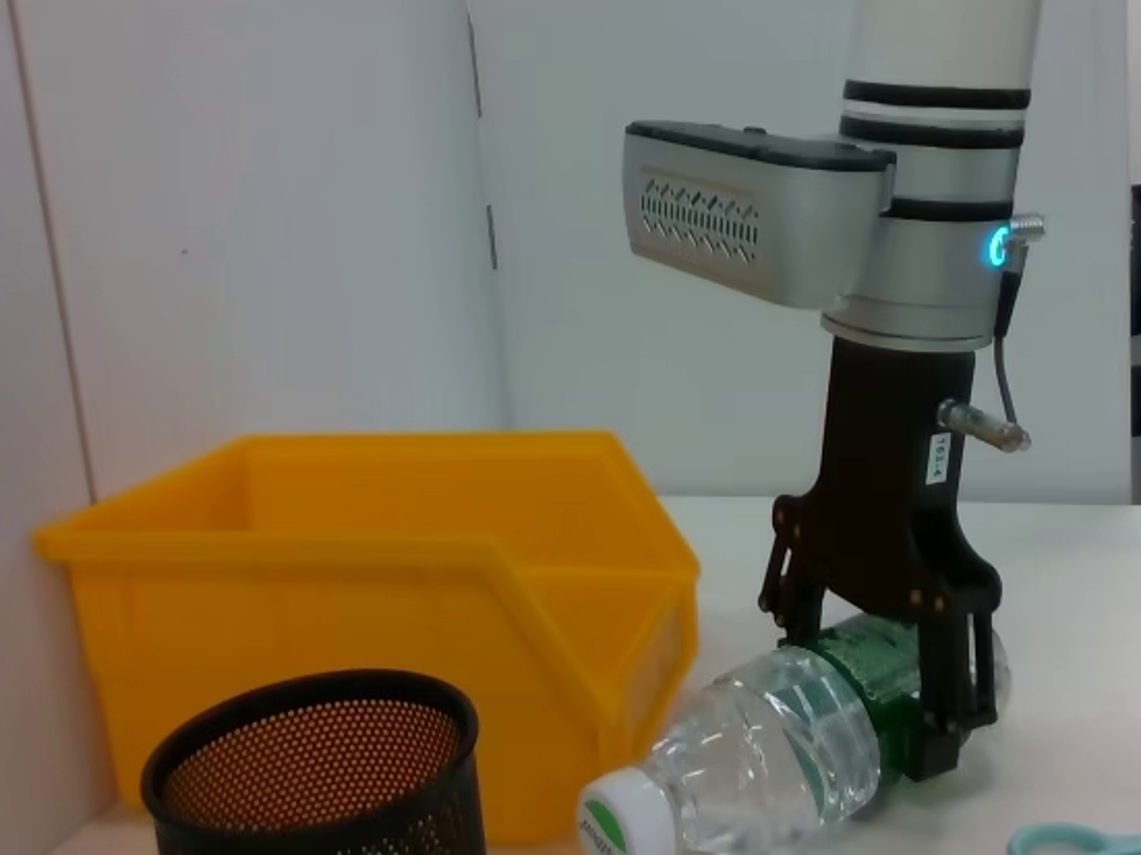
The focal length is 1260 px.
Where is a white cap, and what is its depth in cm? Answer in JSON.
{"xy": [628, 818], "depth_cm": 38.3}
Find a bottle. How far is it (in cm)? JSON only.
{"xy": [779, 750], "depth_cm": 42.6}
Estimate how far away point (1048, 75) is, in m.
0.730
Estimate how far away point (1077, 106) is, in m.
0.729
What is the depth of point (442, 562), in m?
0.421
